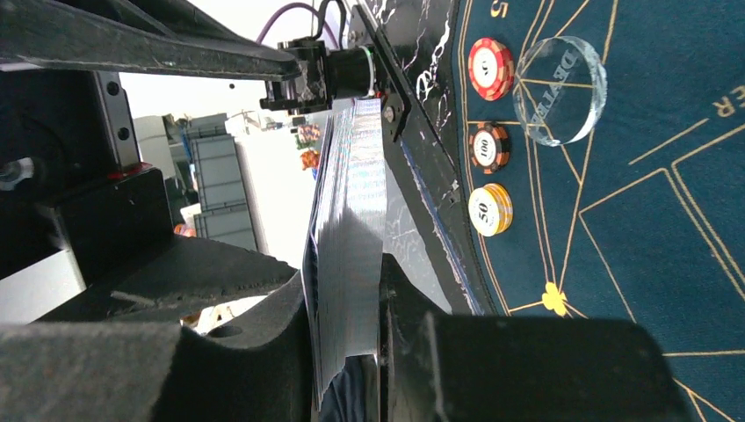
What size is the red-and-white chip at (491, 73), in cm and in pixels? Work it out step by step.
Real size ≈ 4.3 cm
Endpoints: (491, 39), (491, 100)
Size in pixels = 100 - 39 = 61 px
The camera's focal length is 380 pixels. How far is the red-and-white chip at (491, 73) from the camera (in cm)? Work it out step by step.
Distance from the camera = focal length * real size / size in pixels = 380 * 4.3 / 61 = 26.8 cm
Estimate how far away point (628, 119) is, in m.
0.196
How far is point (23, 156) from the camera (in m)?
0.144
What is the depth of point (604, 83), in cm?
20.2
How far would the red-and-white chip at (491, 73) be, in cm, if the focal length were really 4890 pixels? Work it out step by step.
Distance from the camera = focal length * real size / size in pixels = 4890 * 4.3 / 61 = 344.7 cm
